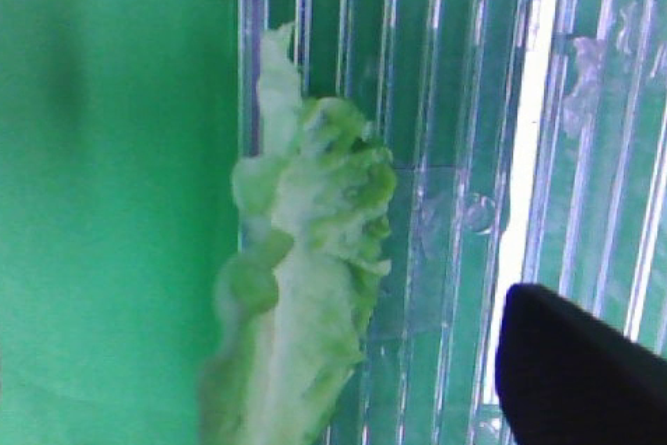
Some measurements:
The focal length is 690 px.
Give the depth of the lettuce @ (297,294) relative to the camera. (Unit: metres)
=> Around 0.192 m.
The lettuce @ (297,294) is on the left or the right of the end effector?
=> Right.
